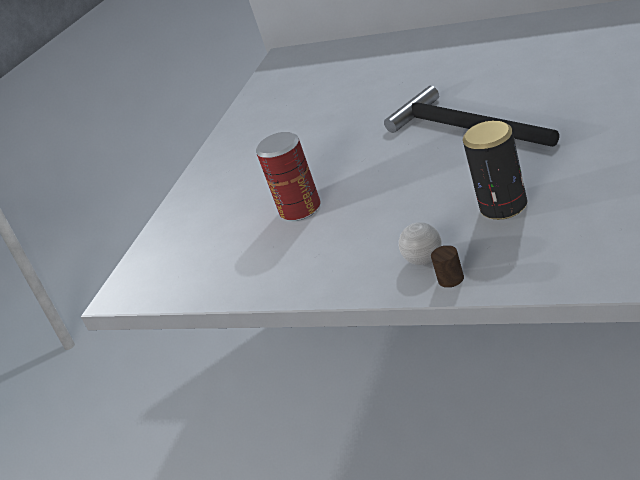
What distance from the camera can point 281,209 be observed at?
156.6 centimetres

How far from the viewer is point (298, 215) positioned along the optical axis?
5.123 ft

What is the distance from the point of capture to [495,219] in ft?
4.677

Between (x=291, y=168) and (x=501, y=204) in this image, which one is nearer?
(x=501, y=204)

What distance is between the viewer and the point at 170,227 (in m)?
1.667

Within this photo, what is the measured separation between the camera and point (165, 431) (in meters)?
2.208

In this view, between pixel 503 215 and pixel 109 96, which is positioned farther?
pixel 109 96

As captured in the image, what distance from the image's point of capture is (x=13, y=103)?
4037mm

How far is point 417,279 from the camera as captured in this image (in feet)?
4.490

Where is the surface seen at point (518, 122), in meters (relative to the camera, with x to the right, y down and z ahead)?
(0.299, -0.177, 1.574)

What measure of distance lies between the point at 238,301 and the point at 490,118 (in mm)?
488

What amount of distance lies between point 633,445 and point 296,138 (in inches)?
32.45

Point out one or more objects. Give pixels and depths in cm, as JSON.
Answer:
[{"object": "can", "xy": [495, 169], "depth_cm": 137.3}, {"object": "hammer", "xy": [462, 119], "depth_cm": 163.5}]

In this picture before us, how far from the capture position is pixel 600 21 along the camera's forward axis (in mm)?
1818

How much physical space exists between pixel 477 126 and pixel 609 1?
2.052 ft

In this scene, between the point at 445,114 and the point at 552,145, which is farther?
the point at 445,114

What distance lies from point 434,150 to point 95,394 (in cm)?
113.7

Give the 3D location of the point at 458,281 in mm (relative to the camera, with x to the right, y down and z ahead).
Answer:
(176, 53, 1332)
